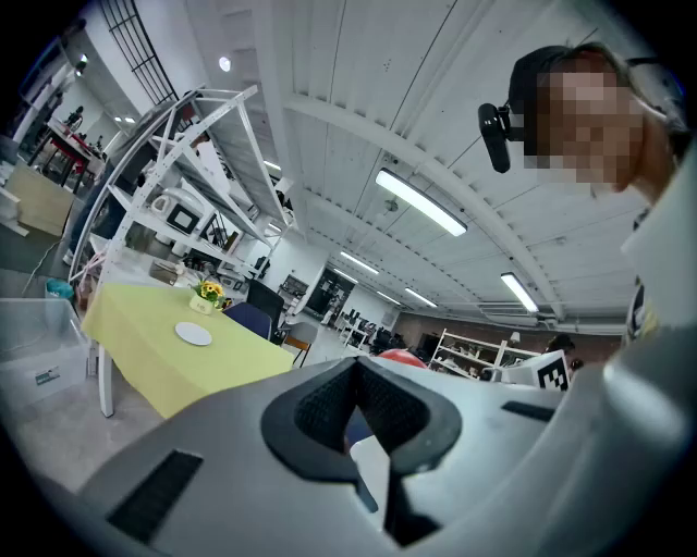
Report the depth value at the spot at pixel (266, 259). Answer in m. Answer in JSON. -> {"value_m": 2.36}
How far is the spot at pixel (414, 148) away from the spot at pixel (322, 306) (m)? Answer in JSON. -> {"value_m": 4.85}
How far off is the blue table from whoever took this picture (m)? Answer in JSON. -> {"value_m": null}
